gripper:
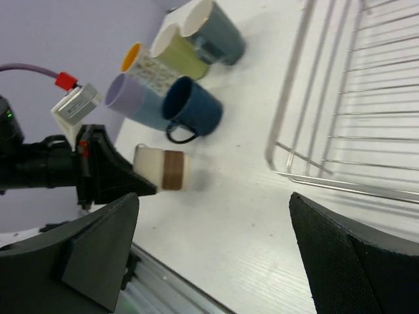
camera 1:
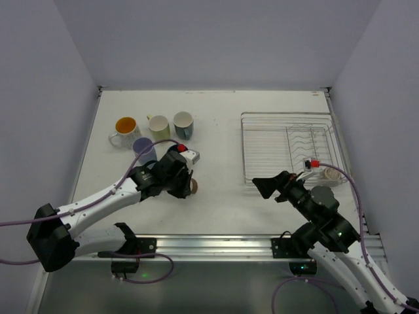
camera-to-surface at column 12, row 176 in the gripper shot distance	30.8 cm
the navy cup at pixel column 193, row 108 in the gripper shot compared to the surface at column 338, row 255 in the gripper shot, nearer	the surface at column 338, row 255 in the gripper shot
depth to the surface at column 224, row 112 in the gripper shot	48.8 cm
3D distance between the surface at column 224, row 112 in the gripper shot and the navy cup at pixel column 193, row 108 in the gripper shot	7.4 cm
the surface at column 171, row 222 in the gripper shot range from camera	48.8 cm
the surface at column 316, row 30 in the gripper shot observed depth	40.4 cm
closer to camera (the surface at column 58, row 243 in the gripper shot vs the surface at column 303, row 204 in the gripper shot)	the surface at column 58, row 243 in the gripper shot
